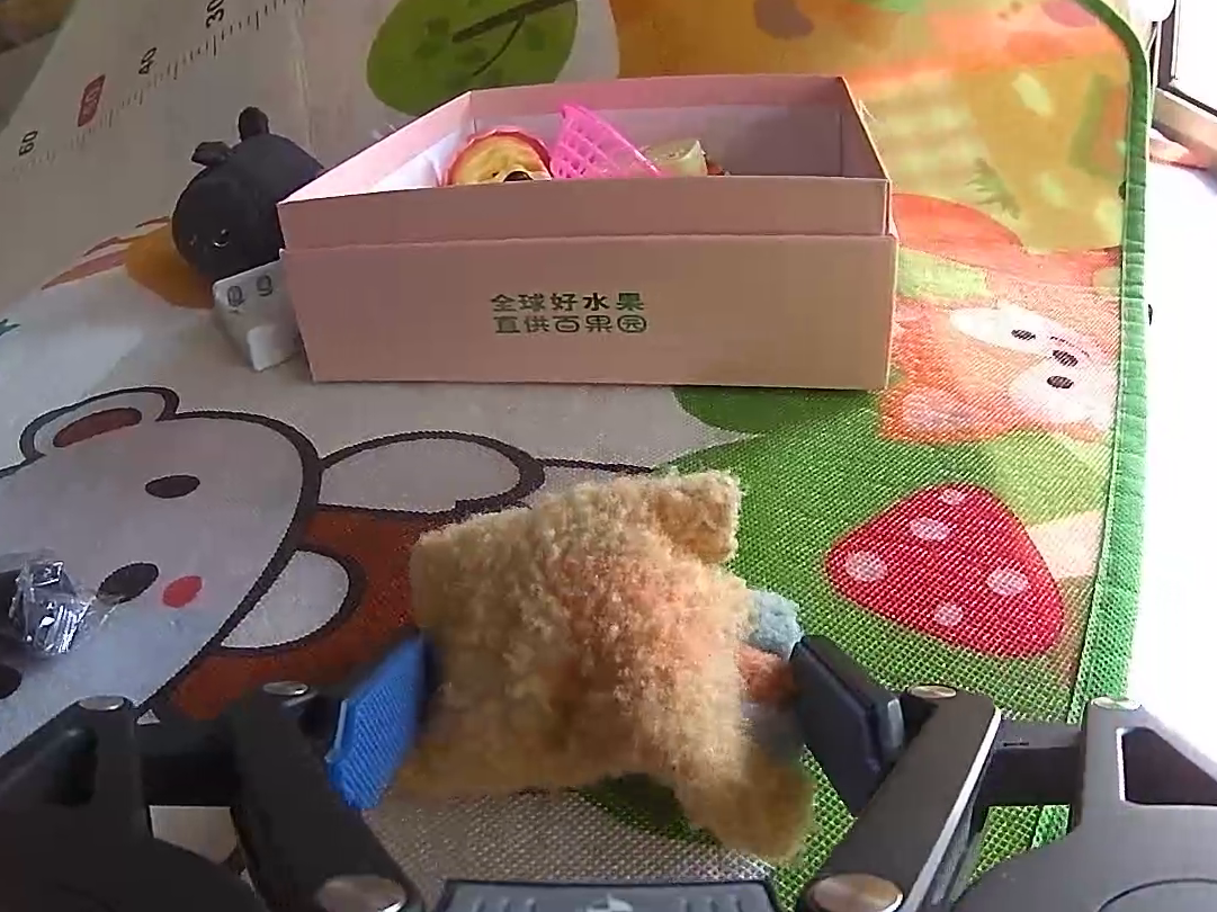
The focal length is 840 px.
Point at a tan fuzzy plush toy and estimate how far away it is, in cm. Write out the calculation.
Position in the image: (587, 618)
Opposite edges: (431, 647), (783, 668)
Size in pixels = sqrt((783 - 431)^2 + (668 - 647)^2) = 353 px
True size: about 5.5 cm
Depth = focal length * true size / size in pixels = 840 * 5.5 / 353 = 13.1 cm
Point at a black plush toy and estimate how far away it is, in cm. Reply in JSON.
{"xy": [224, 222], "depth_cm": 35.4}
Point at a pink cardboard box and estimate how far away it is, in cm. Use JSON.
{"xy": [755, 273], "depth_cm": 23.4}
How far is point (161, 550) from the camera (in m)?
0.215
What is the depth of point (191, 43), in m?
0.594
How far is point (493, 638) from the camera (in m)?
0.126
